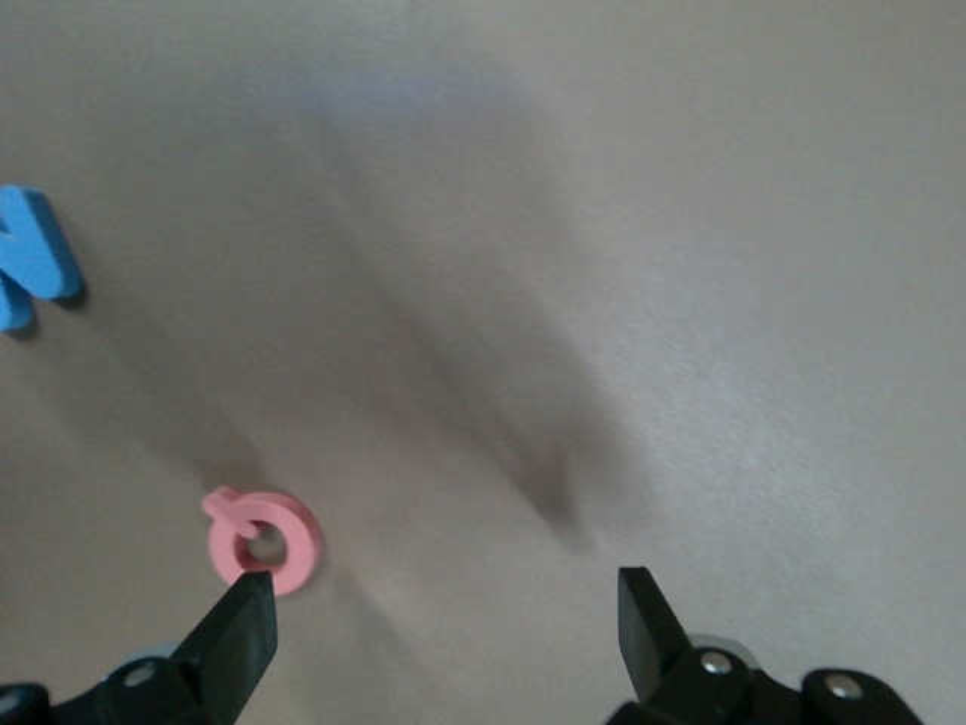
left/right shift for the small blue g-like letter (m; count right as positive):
-0.12
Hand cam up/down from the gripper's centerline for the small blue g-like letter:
up
